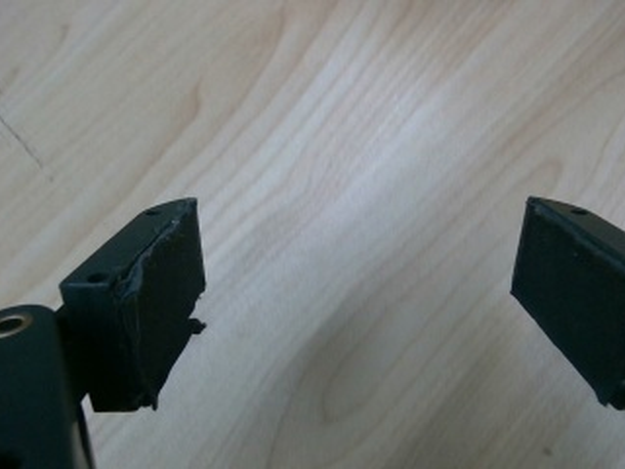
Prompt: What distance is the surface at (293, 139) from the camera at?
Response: ~15.7 cm

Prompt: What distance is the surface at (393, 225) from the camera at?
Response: ~13.5 cm

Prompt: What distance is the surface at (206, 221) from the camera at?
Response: ~15.3 cm

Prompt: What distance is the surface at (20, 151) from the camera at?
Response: ~19.1 cm

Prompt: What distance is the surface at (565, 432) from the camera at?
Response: ~10.3 cm

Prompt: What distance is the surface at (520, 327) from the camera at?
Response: ~11.5 cm

